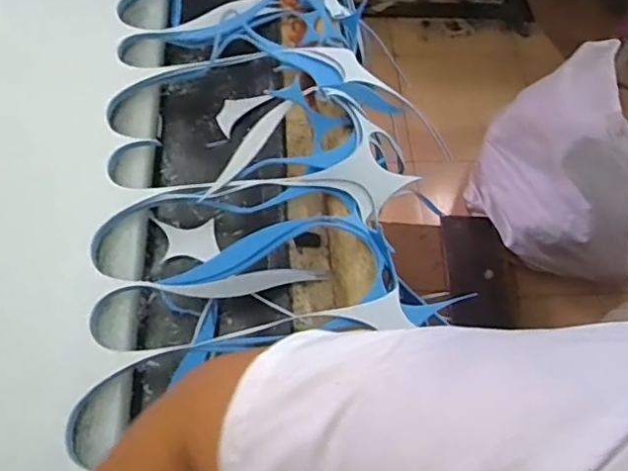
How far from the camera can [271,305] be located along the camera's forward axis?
1.855 ft

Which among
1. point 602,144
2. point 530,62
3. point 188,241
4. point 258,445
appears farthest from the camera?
point 530,62

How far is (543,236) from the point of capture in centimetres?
153.9

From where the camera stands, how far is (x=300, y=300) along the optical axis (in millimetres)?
572

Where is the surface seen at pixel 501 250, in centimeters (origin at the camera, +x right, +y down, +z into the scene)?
(58.2, 4.6, 172.7)

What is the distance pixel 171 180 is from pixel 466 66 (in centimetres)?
190.6

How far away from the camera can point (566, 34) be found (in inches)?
92.79

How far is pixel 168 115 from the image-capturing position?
0.692 metres

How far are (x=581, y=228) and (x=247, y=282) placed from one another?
119.0cm

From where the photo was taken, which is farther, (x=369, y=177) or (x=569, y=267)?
(x=569, y=267)

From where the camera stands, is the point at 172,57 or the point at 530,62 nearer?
the point at 172,57

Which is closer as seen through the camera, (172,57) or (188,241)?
(188,241)

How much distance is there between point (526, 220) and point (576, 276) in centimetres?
27.2

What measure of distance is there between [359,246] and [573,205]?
111.3 cm

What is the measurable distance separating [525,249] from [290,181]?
1222 millimetres

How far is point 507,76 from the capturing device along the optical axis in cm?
223.6

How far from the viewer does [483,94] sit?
2.279m

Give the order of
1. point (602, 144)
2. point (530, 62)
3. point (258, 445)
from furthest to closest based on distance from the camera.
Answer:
1. point (530, 62)
2. point (602, 144)
3. point (258, 445)

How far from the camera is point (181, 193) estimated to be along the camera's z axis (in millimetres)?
589

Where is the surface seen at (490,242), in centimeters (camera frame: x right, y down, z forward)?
(53.1, 2.1, 168.3)

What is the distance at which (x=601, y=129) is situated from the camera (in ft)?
4.180

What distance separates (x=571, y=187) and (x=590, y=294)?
479 mm

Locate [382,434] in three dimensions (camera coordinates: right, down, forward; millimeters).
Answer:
(26, 73, 212)
